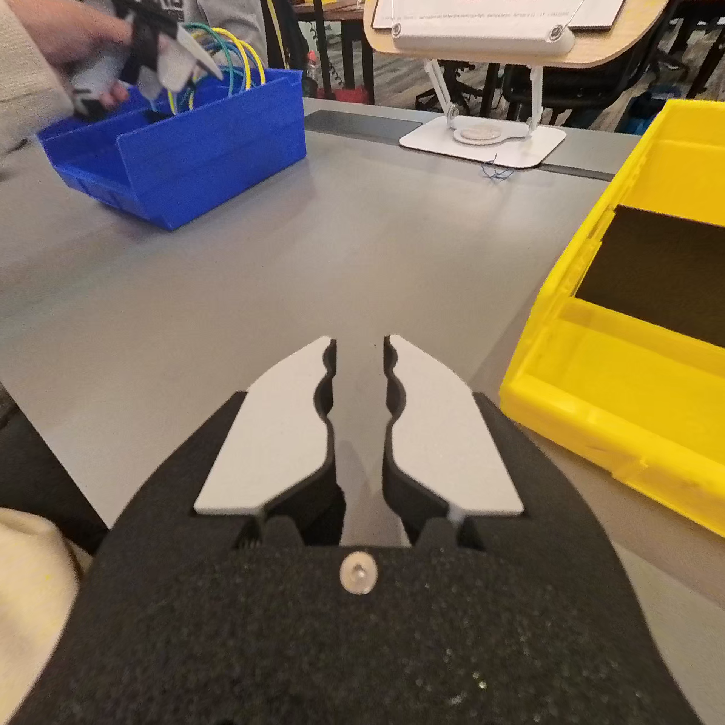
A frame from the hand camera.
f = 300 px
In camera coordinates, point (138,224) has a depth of 40.0 centimetres.
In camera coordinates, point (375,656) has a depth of 4.1 centimetres.
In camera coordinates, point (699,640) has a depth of 13.1 centimetres.
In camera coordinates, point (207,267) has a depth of 32.9 centimetres.
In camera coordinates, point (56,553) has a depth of 19.6 centimetres.
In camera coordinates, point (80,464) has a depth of 20.1 centimetres.
